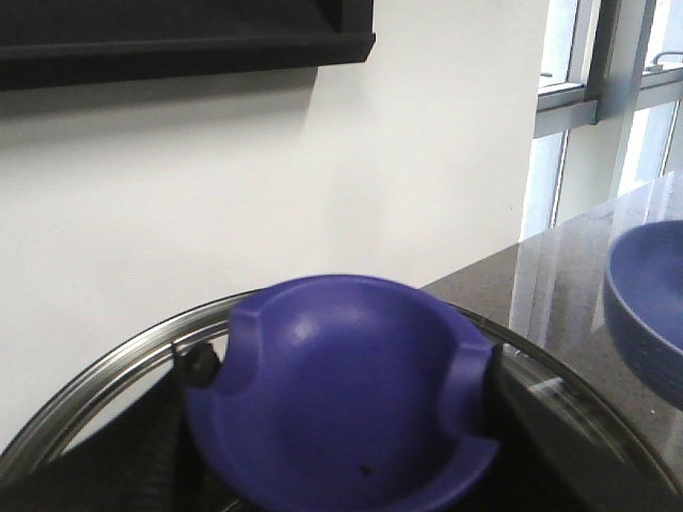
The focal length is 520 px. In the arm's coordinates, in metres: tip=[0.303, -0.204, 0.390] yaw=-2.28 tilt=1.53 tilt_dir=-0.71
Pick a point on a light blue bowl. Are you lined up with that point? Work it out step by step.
Light blue bowl: pixel (644, 276)
Going straight down, the gripper lands at: (340, 384)
Error right in the image ≈ 0.207 m
Error up in the image ≈ 0.226 m
Image right, in the arm's axes = (cos(yaw), sin(yaw)) = (cos(-2.28), sin(-2.28)) = (-0.651, -0.759)
Image up, in the arm's axes = (-sin(yaw), cos(yaw)) = (0.759, -0.651)
Move = error right · image right + error up · image up = 0.207 · (-0.651, -0.759) + 0.226 · (0.759, -0.651) = (0.037, -0.304) m
Target = tip + move = (0.303, -0.204) + (0.037, -0.304) = (0.340, -0.508) m
Distance to move = √(0.037² + (-0.304)²) = 0.306 m
Lined up (within 0.02 m)? 0.306 ≥ 0.02, so no
